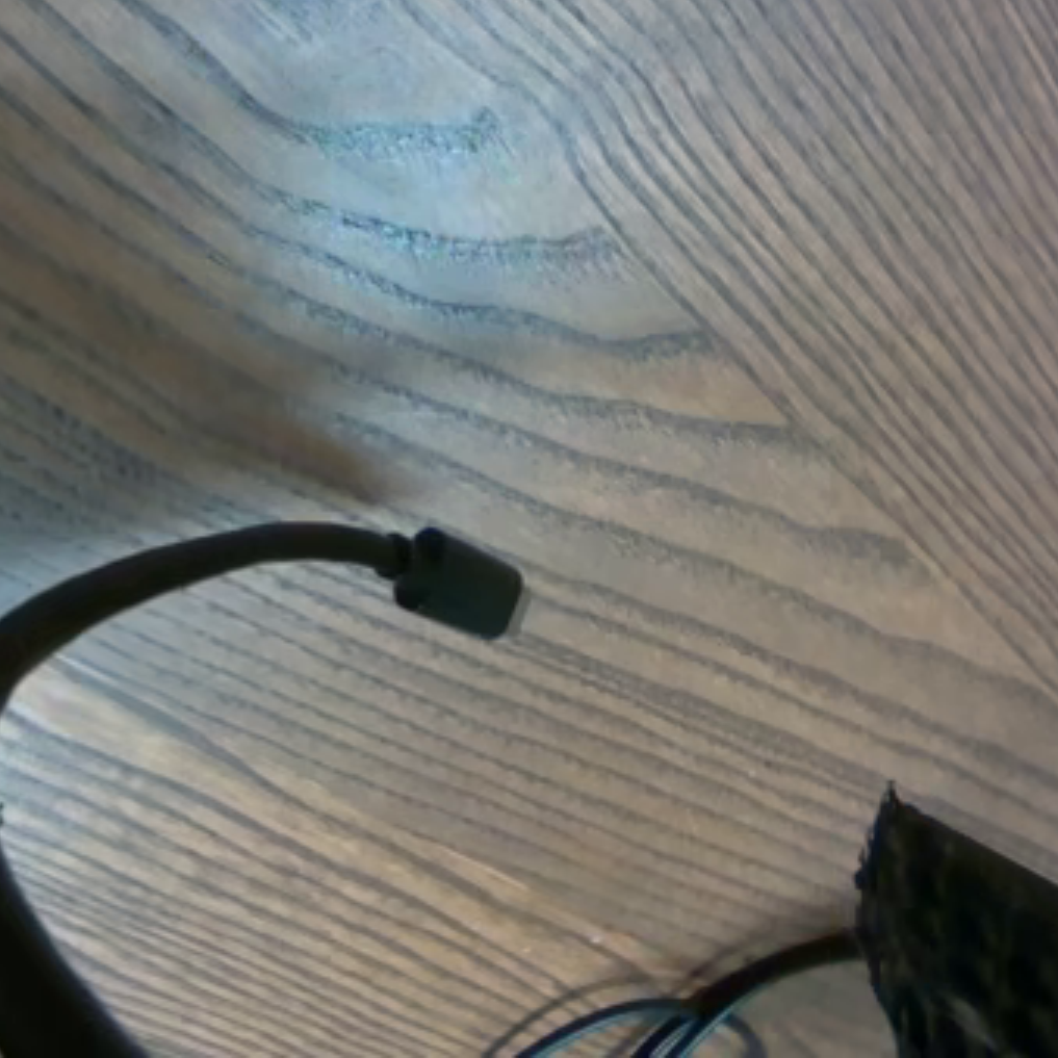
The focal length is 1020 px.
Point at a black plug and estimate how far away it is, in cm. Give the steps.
Location: (460, 585)
Edge pixels: (440, 622), (472, 544)
Size in the image = √((472 - 440)² + (622 - 544)²) = 84 px
Real size ≈ 1.7 cm
Depth = focal length × real size / size in the image = 1020 × 1.7 / 84 = 20.6 cm
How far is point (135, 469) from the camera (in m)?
0.17
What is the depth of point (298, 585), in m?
0.19
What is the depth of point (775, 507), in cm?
22.1
